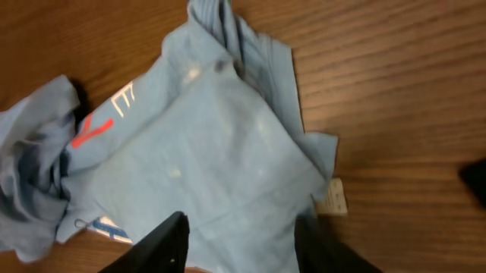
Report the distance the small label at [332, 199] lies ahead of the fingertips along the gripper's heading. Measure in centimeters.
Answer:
8.2 centimeters
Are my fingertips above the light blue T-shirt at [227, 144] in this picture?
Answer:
no
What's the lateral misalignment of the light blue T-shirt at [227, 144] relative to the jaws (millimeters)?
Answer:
left: 11 millimeters
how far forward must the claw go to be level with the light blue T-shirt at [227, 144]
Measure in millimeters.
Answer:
97 millimeters
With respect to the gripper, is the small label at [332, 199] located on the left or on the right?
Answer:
right
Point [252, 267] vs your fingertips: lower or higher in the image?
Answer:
lower
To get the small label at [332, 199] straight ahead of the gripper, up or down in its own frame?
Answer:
down
